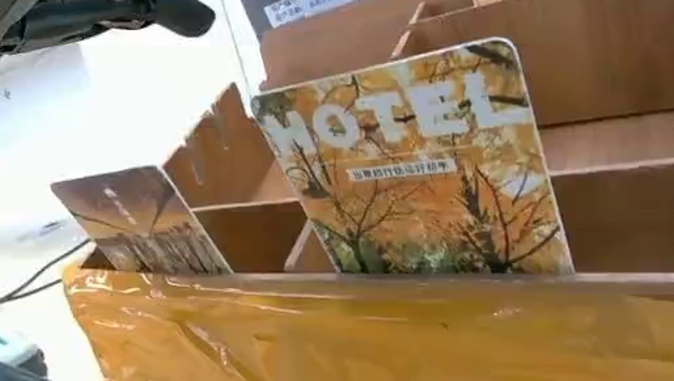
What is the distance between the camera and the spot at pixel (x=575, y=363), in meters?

0.112 meters

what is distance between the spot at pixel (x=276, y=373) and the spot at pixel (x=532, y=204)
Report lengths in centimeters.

8.1 centimeters

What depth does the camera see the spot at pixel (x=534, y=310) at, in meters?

0.112 meters

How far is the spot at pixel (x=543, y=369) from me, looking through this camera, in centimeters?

11.5 centimeters

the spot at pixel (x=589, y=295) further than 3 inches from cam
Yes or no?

yes

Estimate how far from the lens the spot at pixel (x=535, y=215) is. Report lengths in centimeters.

10.6 centimeters

